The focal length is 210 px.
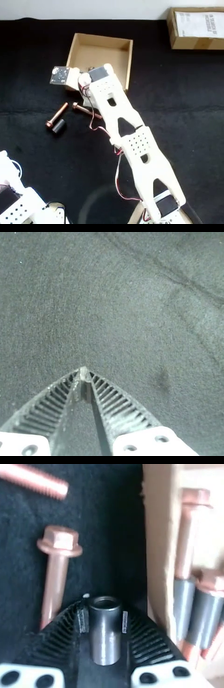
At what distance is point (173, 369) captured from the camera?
16.3 centimetres

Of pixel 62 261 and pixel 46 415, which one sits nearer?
pixel 46 415

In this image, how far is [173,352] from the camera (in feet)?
0.548

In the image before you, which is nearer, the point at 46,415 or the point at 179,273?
the point at 46,415

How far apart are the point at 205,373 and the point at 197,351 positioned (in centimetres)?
1.7

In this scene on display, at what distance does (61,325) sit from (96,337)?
3.1 cm

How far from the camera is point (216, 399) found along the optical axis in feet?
0.512

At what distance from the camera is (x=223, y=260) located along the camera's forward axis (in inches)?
7.74

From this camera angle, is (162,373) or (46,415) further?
(162,373)

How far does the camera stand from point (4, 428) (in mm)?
78

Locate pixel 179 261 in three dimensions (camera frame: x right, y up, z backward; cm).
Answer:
(6.2, 7.5, -19.6)

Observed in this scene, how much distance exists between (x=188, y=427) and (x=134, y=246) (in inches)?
6.36

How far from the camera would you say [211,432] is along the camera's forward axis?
0.148 m

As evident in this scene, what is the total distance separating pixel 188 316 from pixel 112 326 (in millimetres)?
63

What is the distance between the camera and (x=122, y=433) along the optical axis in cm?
8.0

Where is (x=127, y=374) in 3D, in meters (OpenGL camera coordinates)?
(0.011, -0.023, -0.161)

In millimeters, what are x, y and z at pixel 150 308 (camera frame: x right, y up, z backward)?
(32, 30, -180)

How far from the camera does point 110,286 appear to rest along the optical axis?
18.7 centimetres

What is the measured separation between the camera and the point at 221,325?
17.6cm

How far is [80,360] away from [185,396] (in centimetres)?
8.2

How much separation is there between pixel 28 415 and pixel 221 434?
12.9cm
